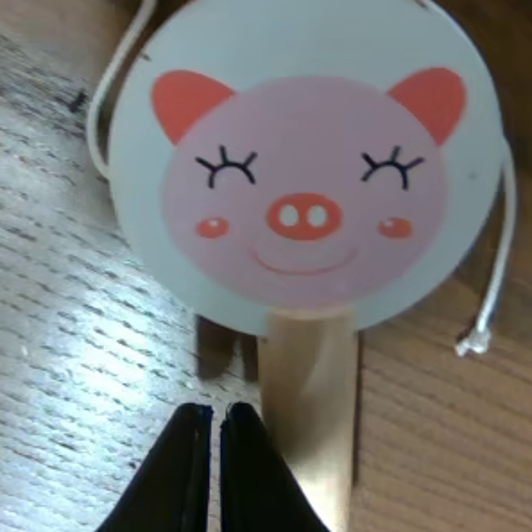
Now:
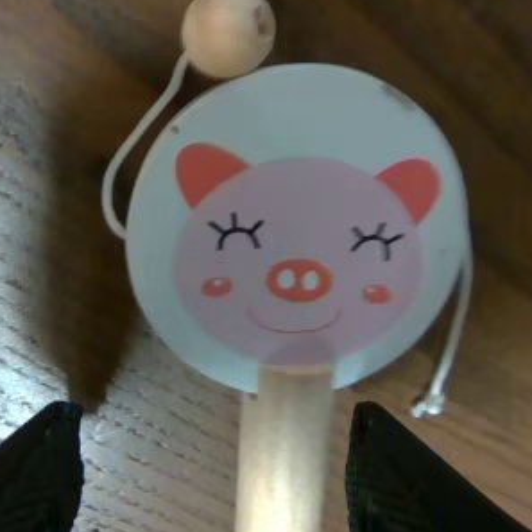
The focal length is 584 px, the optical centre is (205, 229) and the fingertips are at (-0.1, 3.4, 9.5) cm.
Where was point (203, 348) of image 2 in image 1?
[204, 292]
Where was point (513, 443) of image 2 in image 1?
out of view
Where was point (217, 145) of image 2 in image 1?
[195, 72]
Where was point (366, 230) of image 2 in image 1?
[378, 156]
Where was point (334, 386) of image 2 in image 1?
[353, 329]
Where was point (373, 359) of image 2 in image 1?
[398, 298]
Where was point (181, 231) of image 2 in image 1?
[167, 170]
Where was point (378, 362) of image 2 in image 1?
[404, 302]
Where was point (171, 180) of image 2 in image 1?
[148, 114]
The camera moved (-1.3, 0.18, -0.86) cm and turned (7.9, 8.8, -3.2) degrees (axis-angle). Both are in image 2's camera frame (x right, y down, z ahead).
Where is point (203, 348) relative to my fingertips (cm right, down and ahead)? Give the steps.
Match in image 1: (204, 292)
Lens distortion: small
Without the rotation = (204, 292) rotated by (-7.9, -8.8, 3.2) degrees = (106, 374)
Shift in x = 106 - 203 = -97 px
Pixels from centre = 106 - 205 = -99 px
Depth = (focal length · move right - pixels from centre · move ahead) / shift = (584 · (-1.3) - (-99) · (-0.86)) / (-97) = (-759.2 - 85.14) / (-97) = -844.34 / (-97) = 8.7 cm
Right of the camera = (x - centre x) · depth / focal length = (203 - 205) · 8.7 / 584 = 0.0 cm
Down from the camera = (y - centre y) · depth / focal length = (348 - 229) · 8.7 / 584 = 1.8 cm
From the fingertips = (right, down, depth) - fingertips = (0.0, 1.8, 8.7) - (-0.1, 3.4, 9.5) = (0.1, -1.6, -0.8) cm
Between the fingers? maybe
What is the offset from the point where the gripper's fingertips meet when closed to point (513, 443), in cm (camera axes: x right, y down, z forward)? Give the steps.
Match in image 1: out of view, so can't triangulate
Estimated depth ≈ 11.4 cm
Right of the camera = (x - centre x) · depth / focal length = (513 - 205) · 11.4 / 584 = 6.0 cm
Down from the camera = (y - centre y) · depth / focal length = (443 - 229) · 11.4 / 584 = 4.2 cm
From the fingertips = (right, down, depth) - fingertips = (6.0, 4.2, 11.4) - (-0.1, 3.4, 9.5) = (6.1, 0.8, 1.9) cm
Between the fingers? no
